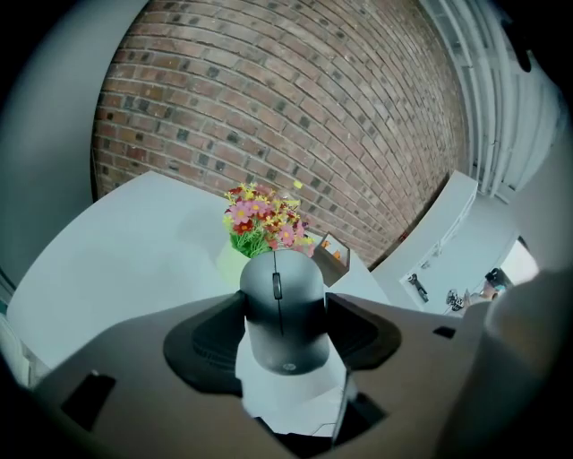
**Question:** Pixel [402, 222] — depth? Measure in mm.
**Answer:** 966 mm

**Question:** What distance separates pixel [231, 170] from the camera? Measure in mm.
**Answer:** 466 mm

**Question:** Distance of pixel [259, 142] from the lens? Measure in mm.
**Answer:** 430 mm

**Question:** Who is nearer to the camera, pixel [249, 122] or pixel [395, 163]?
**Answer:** pixel [249, 122]

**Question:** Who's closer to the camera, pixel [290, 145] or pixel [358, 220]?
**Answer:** pixel [290, 145]

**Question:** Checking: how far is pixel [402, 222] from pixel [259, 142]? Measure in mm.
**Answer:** 1260 mm

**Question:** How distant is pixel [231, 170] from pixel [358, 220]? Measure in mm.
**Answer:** 757 mm

